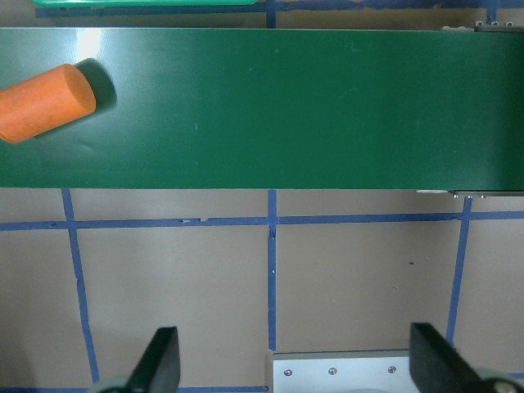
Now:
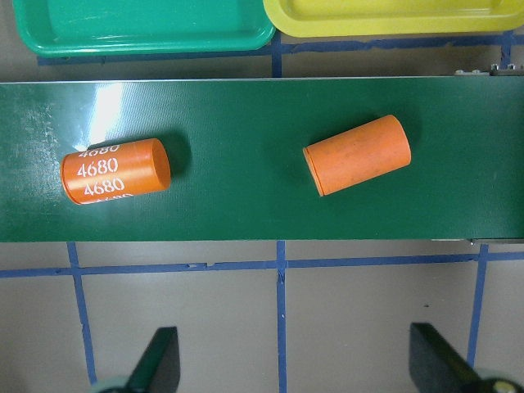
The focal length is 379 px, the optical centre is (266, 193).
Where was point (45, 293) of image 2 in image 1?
[40, 247]
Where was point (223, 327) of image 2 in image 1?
[215, 282]
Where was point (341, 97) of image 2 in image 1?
[333, 49]
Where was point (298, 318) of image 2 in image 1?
[288, 274]
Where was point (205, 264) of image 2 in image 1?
[198, 220]
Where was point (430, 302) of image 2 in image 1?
[414, 260]
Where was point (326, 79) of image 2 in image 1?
[318, 30]
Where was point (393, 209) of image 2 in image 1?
[380, 160]
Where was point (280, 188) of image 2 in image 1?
[272, 138]
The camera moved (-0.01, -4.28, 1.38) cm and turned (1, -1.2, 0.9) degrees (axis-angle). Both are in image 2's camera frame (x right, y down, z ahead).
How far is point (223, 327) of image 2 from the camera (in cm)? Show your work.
Same point in image 1: (215, 282)
Lens distortion: small
Corrected for the turn = (215, 282) rotated by (-1, 1.2, -0.9) degrees = (224, 290)
Shift in y = 290 - 327 = -37 px
Pixels from centre = 290 - 193 = 97 px
Depth = (focal length × move down - pixels from centre × move ahead) / shift = (379 × (-4.28) - 97 × 1.38) / (-37) = (-1622.12 - 133.86) / (-37) = -1755.98 / (-37) = 47.5 cm
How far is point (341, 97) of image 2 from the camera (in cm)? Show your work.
Same point in image 1: (333, 49)
Lens distortion: small
Corrected for the turn = (333, 49) rotated by (-1, 1.2, -0.9) degrees = (339, 55)
Shift in y = 55 - 97 = -42 px
Pixels from centre = 55 - 193 = -138 px
Depth = (focal length × move down - pixels from centre × move ahead) / shift = (379 × (-4.28) - (-138) × 1.38) / (-42) = (-1622.12 - (-190.44)) / (-42) = -1431.68 / (-42) = 34.1 cm
